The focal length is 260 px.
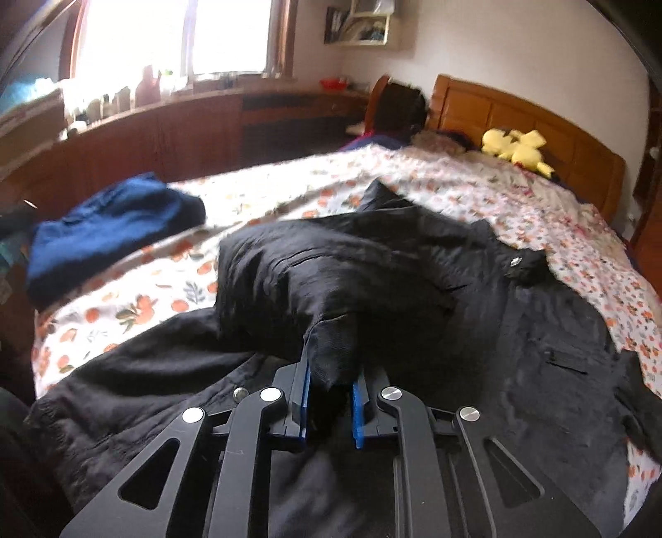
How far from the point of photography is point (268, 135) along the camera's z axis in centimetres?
111.5

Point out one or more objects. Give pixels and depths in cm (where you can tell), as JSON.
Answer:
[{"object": "black sleeve cuff", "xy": [331, 352], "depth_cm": 9.6}, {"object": "bundled blue garment", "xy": [112, 232]}, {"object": "black zip jacket", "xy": [517, 352], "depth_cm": 22.0}]

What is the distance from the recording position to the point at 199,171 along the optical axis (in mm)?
930

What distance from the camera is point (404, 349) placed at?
212mm

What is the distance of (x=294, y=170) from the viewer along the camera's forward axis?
2.056 ft

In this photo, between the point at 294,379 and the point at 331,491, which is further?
the point at 331,491

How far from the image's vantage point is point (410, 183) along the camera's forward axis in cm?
58.0

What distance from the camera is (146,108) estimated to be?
594 millimetres

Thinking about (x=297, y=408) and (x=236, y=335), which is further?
(x=236, y=335)

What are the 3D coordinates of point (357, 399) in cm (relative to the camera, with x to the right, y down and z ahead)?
(0.8, 3.8, 7.6)

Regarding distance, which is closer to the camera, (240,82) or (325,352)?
(325,352)

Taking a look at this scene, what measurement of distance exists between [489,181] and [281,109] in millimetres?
1068

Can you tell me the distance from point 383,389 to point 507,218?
2.267 feet

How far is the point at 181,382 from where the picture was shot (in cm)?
16.8

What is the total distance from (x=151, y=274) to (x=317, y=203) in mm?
302

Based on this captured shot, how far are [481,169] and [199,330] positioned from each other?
131.4 centimetres

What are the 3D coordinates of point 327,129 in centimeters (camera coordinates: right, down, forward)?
(-2.3, -94.2, 138.0)

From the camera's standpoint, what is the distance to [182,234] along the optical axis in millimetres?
335
